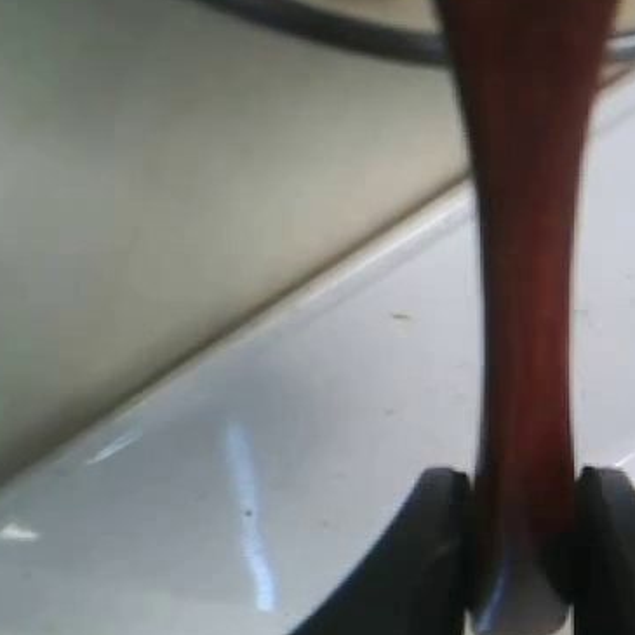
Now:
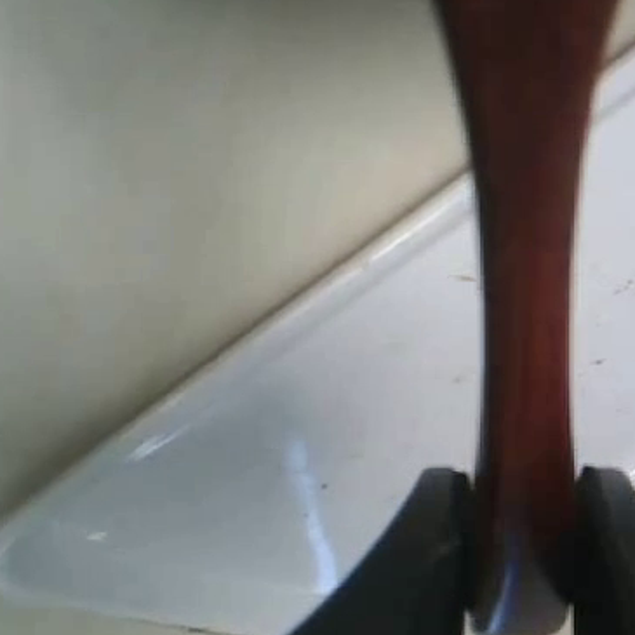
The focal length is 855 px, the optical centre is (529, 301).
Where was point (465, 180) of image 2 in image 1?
[413, 222]
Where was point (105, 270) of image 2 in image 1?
[35, 303]
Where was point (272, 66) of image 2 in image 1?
[218, 111]
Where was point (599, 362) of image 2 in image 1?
hidden
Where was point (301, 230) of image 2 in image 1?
[243, 267]
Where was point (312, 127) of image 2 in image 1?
[258, 169]
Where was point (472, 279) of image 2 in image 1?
[416, 315]
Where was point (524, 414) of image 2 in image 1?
moved
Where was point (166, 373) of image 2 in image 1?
[96, 402]
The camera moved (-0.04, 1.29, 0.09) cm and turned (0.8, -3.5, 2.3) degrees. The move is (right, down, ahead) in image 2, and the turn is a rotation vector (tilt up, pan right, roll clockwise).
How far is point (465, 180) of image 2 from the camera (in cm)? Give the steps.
In image 1: (413, 222)
Lens distortion: small
Without the rotation = (413, 222) rotated by (-0.8, 3.5, -2.3) degrees = (463, 238)
Shift in y = 238 - 180 = 58 px
Pixels from centre = 238 - 301 = -63 px
Depth = (focal length * move down - pixels from centre * move ahead) / shift = (855 * 1.29 - (-63) * 0.09) / 58 = (1102.95 - (-5.67)) / 58 = 1108.62 / 58 = 19.1 cm
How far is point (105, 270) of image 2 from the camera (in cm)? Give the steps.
In image 1: (35, 303)
Lens distortion: small
Without the rotation = (35, 303) rotated by (-0.8, 3.5, -2.3) degrees = (103, 333)
Shift in y = 333 - 270 = 63 px
Pixels from centre = 333 - 301 = 32 px
Depth = (focal length * move down - pixels from centre * move ahead) / shift = (855 * 1.29 - 32 * 0.09) / 63 = (1102.95 - 2.88) / 63 = 1100.07 / 63 = 17.5 cm
